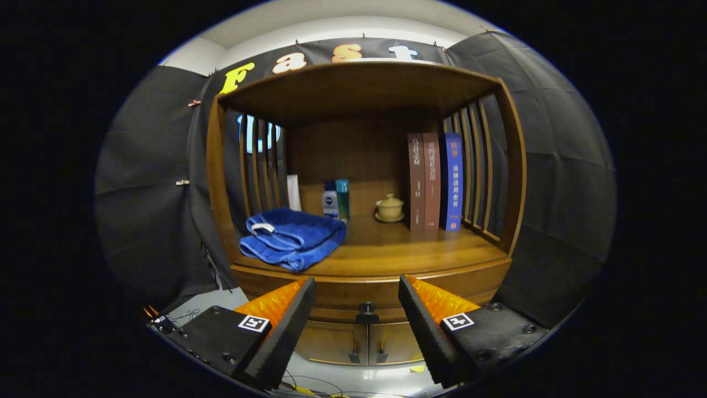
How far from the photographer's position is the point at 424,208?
0.41 metres

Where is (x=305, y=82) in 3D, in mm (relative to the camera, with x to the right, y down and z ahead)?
(-94, -255, 239)

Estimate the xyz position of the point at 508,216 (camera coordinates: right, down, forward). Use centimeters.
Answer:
(27.0, 2.0, 23.8)

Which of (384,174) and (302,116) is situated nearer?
(302,116)

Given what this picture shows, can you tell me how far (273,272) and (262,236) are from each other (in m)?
0.09

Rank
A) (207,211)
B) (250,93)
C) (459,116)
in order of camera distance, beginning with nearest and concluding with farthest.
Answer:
1. (250,93)
2. (459,116)
3. (207,211)

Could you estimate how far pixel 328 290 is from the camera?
0.25 metres

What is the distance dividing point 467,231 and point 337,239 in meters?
0.31

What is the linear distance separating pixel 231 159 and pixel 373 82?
99.2cm

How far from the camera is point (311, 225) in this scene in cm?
34.5

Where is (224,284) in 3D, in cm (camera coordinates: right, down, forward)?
(-110.8, 74.7, 105.5)

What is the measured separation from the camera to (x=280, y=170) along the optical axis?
512mm

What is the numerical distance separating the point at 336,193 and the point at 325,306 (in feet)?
1.16

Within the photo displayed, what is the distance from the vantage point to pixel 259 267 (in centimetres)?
27.0

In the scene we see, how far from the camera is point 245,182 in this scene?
1.132 feet

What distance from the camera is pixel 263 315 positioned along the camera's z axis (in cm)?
7.4

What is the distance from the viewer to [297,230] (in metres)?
0.32

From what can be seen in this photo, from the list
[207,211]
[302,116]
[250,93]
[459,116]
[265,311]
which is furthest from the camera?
[207,211]

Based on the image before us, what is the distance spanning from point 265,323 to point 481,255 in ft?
1.09

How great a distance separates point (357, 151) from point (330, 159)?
0.298 ft

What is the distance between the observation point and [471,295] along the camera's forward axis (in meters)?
0.24

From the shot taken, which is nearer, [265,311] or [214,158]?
[265,311]

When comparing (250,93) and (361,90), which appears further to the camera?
(361,90)
